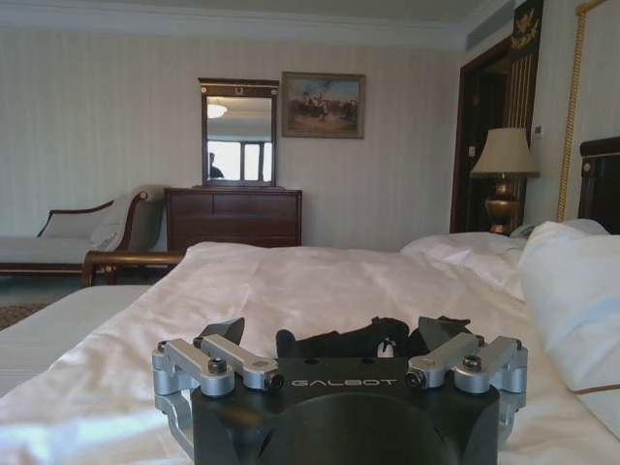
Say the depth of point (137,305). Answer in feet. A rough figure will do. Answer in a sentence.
It's 3 ft away.

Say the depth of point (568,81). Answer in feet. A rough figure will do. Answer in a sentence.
It's 8 ft away.

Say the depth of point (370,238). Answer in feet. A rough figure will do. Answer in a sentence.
It's 13 ft away.

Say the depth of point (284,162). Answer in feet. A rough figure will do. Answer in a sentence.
It's 12 ft away.

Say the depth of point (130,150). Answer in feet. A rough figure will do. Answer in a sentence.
It's 12 ft away.

